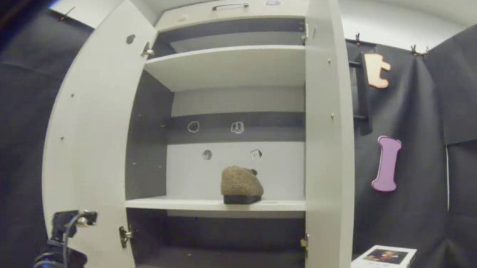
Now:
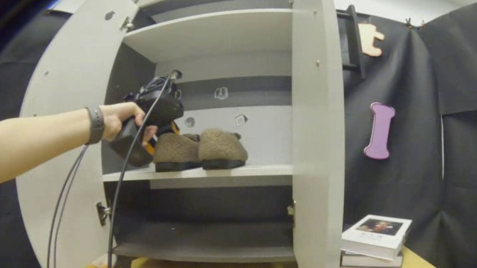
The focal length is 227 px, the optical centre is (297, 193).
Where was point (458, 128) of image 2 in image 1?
[462, 157]
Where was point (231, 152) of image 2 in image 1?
[250, 189]
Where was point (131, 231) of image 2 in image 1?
[149, 255]
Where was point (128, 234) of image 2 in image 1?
[146, 258]
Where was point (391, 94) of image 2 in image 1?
[397, 126]
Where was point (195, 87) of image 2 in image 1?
[212, 120]
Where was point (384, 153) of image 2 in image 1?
[391, 185]
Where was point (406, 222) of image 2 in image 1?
[411, 252]
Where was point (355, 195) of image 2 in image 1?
[363, 227]
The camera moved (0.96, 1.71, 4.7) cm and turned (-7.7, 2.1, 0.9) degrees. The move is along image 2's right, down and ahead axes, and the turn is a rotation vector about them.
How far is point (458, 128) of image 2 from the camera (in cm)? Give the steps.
Match in image 1: (462, 157)
Lens distortion: too large to triangulate
Estimated depth ~ 79.9 cm
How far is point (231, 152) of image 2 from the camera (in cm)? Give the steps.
Match in image 1: (250, 189)
Lens distortion: too large to triangulate
Estimated depth ~ 41.5 cm
